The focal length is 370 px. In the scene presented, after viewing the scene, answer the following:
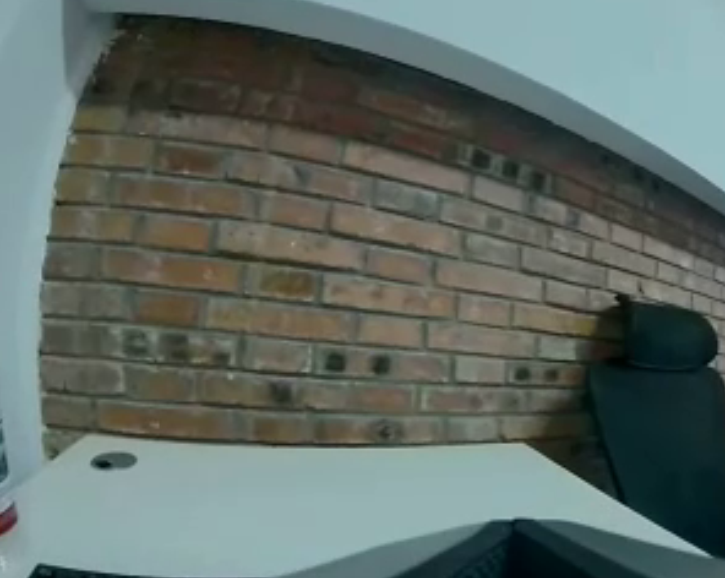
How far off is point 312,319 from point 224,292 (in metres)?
0.145

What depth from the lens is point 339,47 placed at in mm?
655

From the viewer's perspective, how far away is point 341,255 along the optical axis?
0.643 metres

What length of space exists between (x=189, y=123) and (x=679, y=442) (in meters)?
1.081

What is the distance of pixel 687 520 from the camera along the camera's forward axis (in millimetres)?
438

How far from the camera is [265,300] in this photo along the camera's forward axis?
0.624 m

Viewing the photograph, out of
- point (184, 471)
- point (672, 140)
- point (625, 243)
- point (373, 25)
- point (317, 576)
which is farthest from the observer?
point (625, 243)

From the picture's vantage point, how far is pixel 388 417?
0.636 m

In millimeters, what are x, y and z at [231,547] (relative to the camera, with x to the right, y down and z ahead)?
(-148, 246, 333)

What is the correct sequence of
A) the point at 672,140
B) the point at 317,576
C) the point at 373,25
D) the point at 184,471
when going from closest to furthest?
1. the point at 317,576
2. the point at 184,471
3. the point at 373,25
4. the point at 672,140

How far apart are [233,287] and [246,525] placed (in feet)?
1.170

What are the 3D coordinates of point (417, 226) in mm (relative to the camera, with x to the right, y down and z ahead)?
(93, -112, 662)

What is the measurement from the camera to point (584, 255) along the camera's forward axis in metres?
0.707

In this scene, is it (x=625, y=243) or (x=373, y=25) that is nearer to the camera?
(x=373, y=25)

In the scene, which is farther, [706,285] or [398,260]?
[706,285]

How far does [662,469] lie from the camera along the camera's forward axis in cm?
48.4

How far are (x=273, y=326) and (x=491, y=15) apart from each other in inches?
24.39

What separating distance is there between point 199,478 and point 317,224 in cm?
41.5

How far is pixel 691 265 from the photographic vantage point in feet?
2.499

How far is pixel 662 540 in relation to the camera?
27.6 cm

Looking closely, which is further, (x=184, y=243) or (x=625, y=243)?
(x=625, y=243)

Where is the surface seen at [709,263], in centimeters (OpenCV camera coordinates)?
(98.5, -11.7, 77.5)

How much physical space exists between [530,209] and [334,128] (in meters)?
0.398
